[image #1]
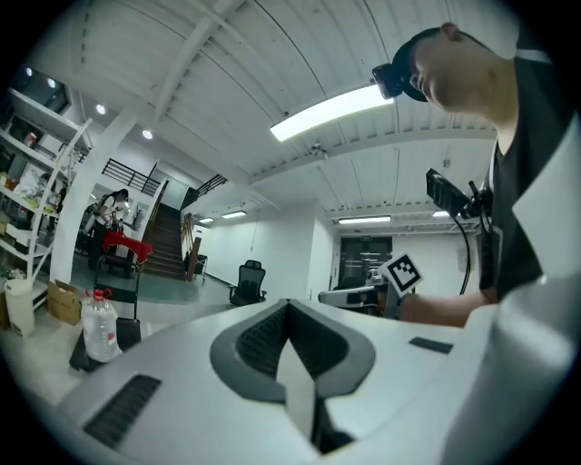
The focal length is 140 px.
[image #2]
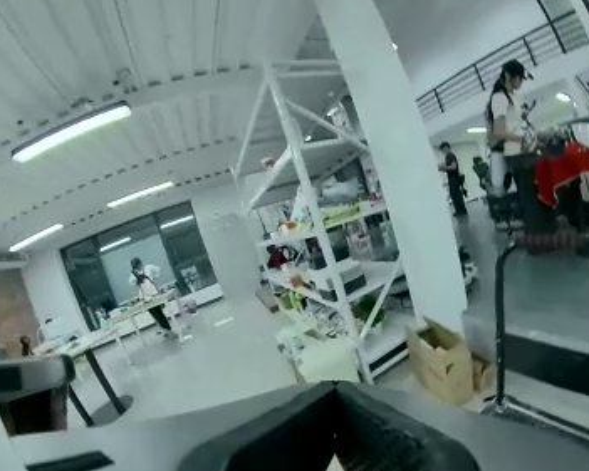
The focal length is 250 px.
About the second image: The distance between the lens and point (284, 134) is 6.9 feet.
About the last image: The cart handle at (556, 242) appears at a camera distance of 1.4 feet.
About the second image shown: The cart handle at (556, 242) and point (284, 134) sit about 6.6 feet from each other.
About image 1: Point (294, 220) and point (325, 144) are 6.3 feet apart.
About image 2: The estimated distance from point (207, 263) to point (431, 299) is 18.1 feet.
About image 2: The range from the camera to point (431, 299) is 4.1 feet.
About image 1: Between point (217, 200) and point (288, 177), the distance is 7.4 feet.
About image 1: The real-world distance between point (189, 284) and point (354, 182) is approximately 14.5 feet.
